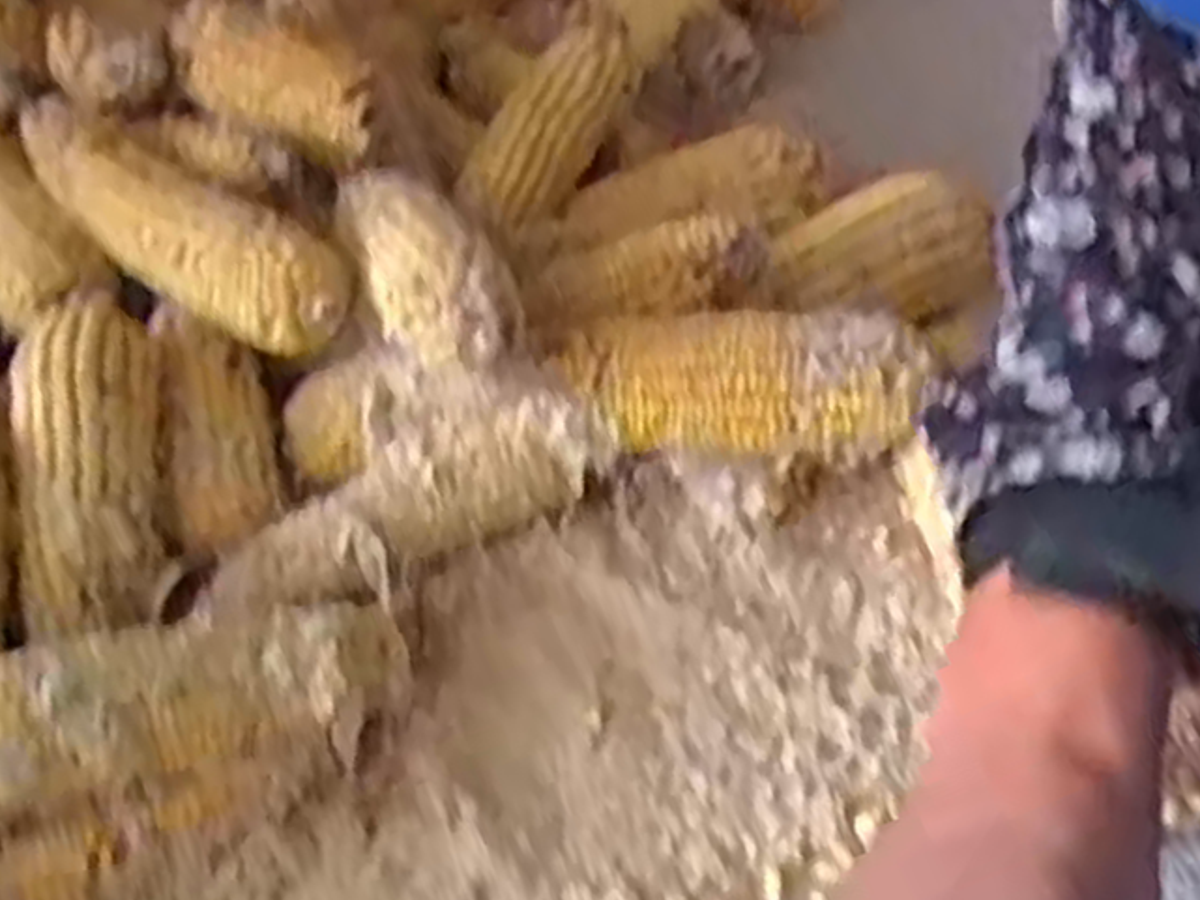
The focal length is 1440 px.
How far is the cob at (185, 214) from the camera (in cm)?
63.1
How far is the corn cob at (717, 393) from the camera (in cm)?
58.9
